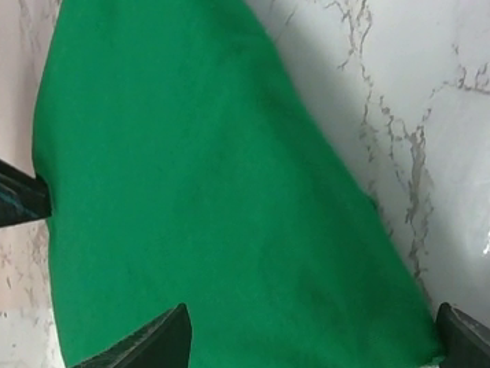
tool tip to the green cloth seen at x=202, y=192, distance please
7.5 cm.
